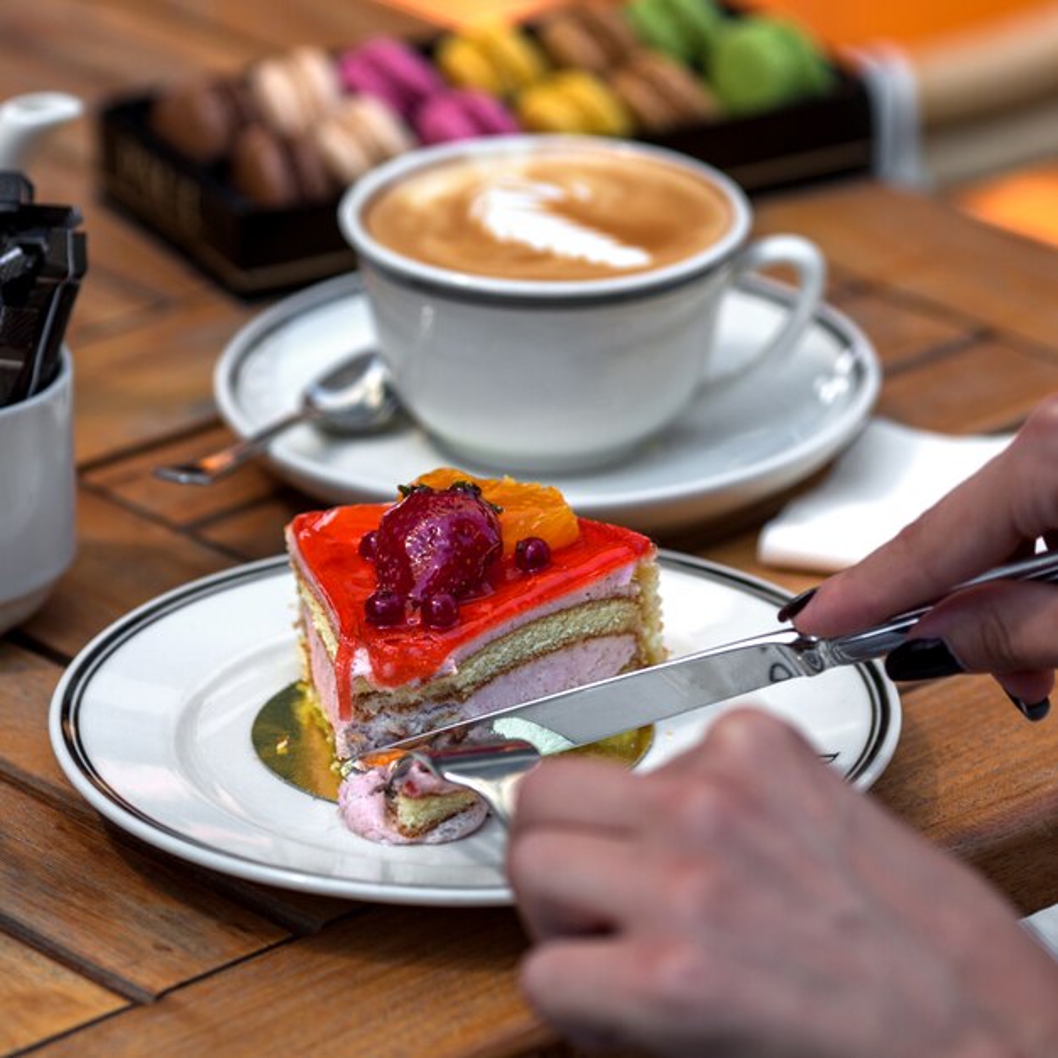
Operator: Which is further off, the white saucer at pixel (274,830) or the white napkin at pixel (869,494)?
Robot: white napkin
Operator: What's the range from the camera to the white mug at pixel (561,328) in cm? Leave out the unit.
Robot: 75.9
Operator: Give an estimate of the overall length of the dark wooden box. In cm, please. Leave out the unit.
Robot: 24.2
